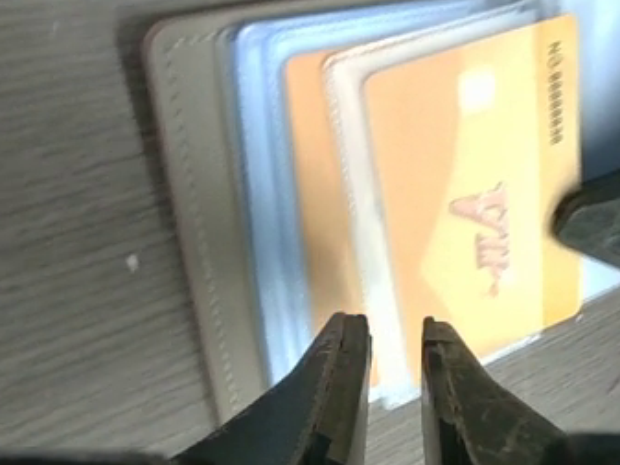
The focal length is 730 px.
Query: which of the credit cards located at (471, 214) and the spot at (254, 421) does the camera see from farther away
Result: The credit cards located at (471, 214), by depth.
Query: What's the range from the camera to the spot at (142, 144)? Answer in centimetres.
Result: Roughly 13.9cm.
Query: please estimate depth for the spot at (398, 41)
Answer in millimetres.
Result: 150mm.
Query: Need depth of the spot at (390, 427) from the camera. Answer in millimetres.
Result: The spot at (390, 427) sits about 199mm away.
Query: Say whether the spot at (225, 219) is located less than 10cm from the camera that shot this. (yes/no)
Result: no
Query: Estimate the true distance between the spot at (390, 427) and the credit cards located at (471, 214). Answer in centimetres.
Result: They're about 6.7cm apart.
